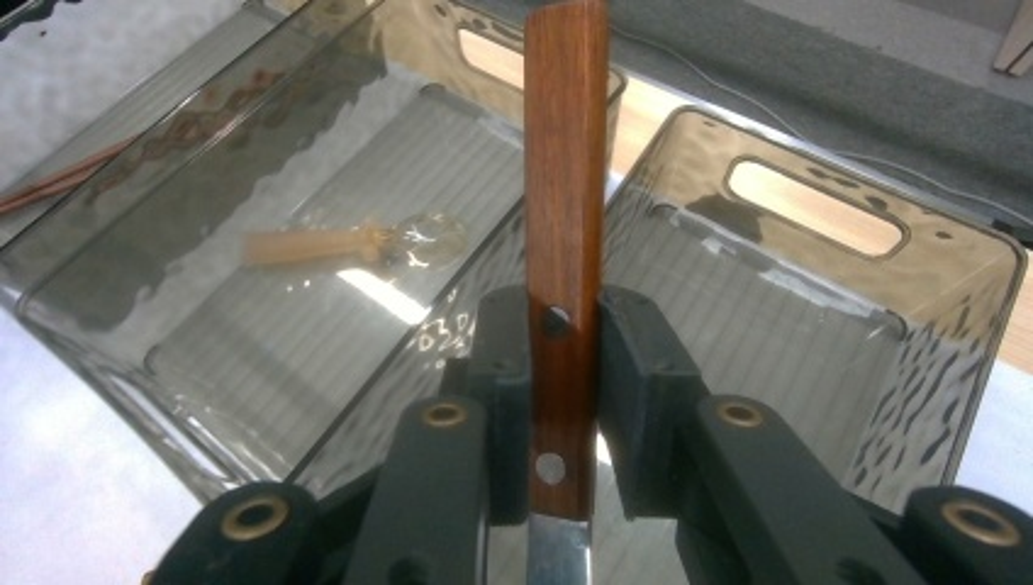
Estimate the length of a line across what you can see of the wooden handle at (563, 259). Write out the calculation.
Physical span ≈ 1.2 cm
Endpoints: (527, 259), (600, 259)
Span in pixels = 600 - 527 = 73 px
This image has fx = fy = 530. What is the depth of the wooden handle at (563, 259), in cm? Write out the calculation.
Depth = focal length · physical span / span in pixels = 530 · 1.2 / 73 = 8.7 cm
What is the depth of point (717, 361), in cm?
27.7
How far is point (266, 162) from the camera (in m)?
0.311
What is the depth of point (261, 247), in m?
0.306
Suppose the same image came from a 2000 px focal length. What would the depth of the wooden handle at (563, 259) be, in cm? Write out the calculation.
Depth = focal length · physical span / span in pixels = 2000 · 1.2 / 73 = 32.9 cm
